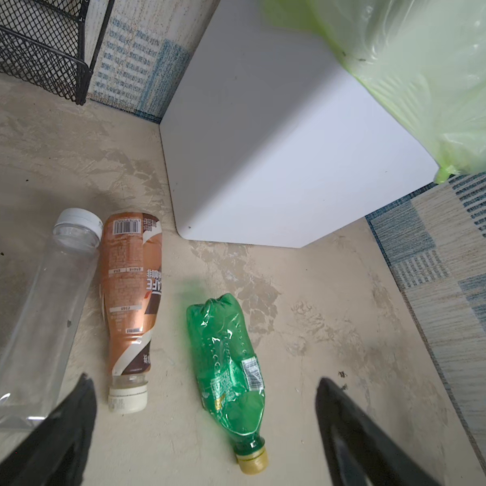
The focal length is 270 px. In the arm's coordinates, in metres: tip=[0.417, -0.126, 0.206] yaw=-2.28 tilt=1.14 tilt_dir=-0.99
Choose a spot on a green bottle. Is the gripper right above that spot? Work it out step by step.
Green bottle: at (227, 371)
Where the gripper would land: (83, 417)
Error right in the picture ≈ 0.120 m
Error up in the picture ≈ 0.036 m
Picture right, in the arm's axes = (cos(yaw), sin(yaw)) = (cos(-2.28), sin(-2.28)) = (-0.651, -0.759)
Picture up, in the arm's axes = (-sin(yaw), cos(yaw)) = (0.759, -0.651)
Move = error right * picture right + error up * picture up = 0.120 * (-0.651, -0.759) + 0.036 * (0.759, -0.651) = (-0.051, -0.115) m
New position = tip + move = (0.417, -0.126) + (-0.051, -0.115) = (0.366, -0.241) m
Length of the move = sqrt((-0.051)^2 + (-0.115)^2) = 0.126 m
Lined up (within 0.02 m)? 0.126 >= 0.02, so no
